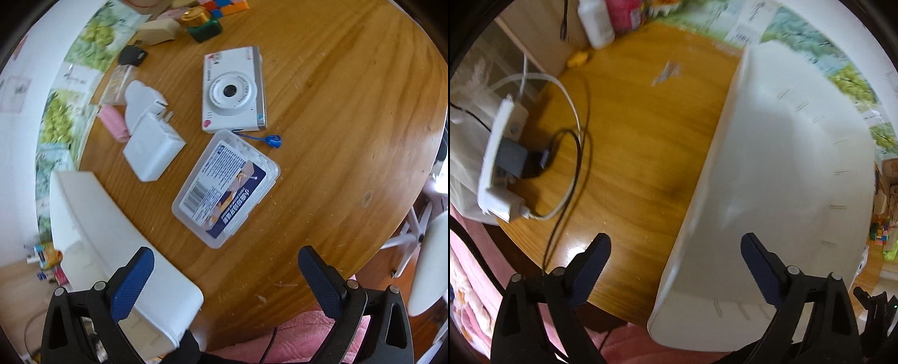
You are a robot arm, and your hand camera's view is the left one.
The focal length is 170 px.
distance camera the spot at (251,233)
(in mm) 168mm
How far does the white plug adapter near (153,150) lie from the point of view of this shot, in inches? 6.2in
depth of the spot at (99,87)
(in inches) 8.9in
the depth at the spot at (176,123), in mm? 178mm
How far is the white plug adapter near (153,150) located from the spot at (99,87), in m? 0.266m
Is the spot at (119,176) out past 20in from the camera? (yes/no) no
